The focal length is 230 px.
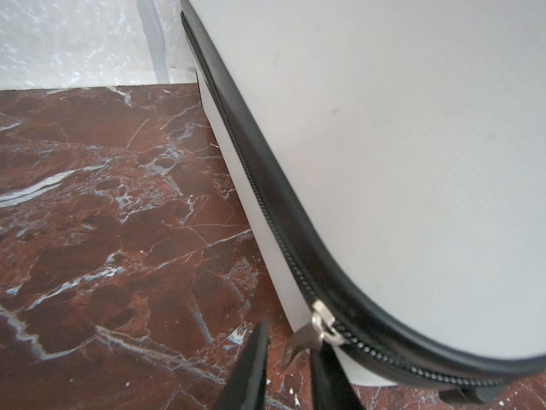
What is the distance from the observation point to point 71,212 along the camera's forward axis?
0.216 meters

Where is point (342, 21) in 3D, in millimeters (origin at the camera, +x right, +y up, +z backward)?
(19, 47, -62)

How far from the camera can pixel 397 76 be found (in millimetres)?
52

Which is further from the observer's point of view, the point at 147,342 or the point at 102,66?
the point at 102,66

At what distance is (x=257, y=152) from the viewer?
0.087 metres

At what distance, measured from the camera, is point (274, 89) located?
0.283 ft

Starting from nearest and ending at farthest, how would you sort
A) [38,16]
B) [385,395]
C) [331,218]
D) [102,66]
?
[331,218]
[385,395]
[38,16]
[102,66]

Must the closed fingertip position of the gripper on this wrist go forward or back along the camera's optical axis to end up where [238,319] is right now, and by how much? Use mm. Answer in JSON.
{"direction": "forward", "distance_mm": 76}

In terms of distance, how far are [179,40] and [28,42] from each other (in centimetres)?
18.5

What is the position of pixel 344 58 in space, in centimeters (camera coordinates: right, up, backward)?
(2.0, 3.7, -6.1)

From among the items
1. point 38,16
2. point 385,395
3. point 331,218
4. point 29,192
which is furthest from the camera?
point 38,16

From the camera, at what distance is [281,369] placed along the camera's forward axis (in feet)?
0.499

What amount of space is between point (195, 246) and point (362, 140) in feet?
0.591

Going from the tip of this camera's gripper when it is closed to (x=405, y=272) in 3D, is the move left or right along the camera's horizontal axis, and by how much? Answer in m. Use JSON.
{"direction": "right", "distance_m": 0.025}

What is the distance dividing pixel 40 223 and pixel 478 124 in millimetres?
287

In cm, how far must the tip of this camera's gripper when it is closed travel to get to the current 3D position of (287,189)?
5.8

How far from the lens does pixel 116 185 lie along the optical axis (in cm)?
23.9

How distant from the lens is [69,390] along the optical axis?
14.2 centimetres

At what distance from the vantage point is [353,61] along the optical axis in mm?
59

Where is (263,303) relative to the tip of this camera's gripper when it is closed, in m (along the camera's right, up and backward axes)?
(-0.013, -0.020, -0.084)

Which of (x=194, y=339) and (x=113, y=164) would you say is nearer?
(x=194, y=339)

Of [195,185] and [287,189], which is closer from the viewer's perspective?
[287,189]

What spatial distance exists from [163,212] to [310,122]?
191mm

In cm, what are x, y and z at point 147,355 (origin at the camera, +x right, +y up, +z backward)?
(-7.9, -9.0, -15.4)

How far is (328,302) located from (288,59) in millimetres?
76

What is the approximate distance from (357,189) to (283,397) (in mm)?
144

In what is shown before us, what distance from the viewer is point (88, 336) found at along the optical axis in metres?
0.159
